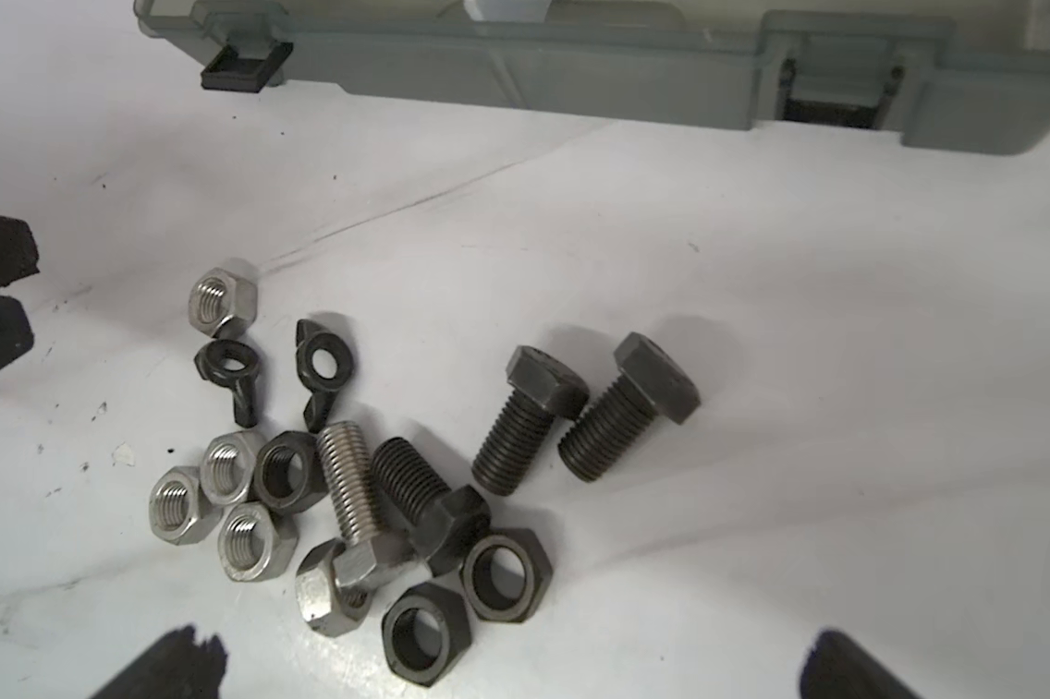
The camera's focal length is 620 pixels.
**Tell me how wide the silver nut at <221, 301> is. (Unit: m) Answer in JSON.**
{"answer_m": 0.028}

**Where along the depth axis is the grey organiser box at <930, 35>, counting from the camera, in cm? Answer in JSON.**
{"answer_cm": 13.5}

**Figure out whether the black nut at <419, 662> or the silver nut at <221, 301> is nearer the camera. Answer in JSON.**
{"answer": "black nut"}

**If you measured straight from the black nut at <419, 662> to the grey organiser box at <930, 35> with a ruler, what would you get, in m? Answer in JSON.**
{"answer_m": 0.201}

